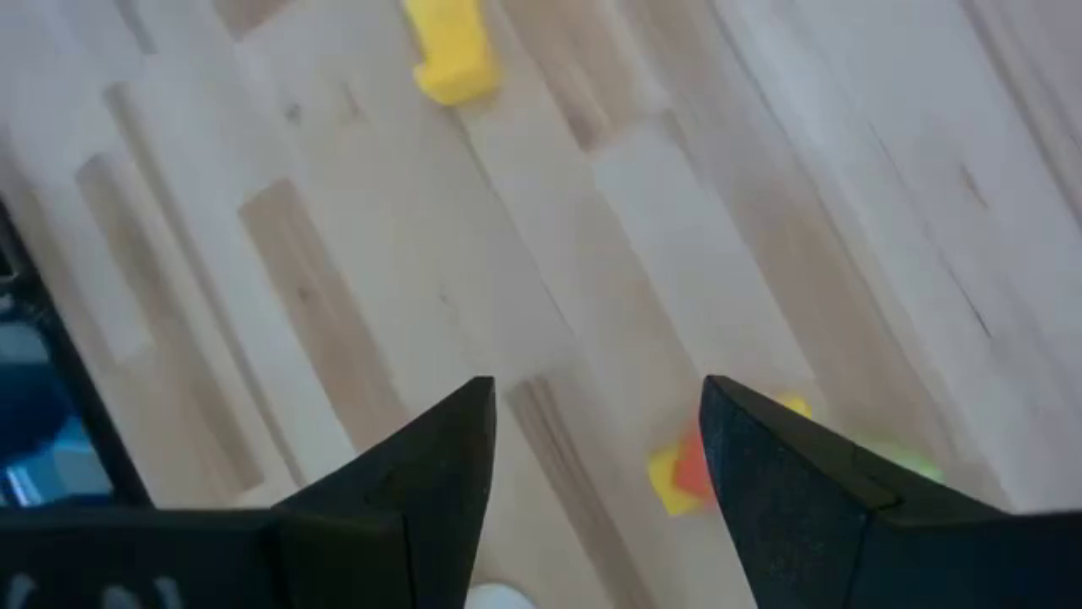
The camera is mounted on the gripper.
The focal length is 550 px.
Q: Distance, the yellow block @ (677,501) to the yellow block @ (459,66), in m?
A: roughly 0.212 metres
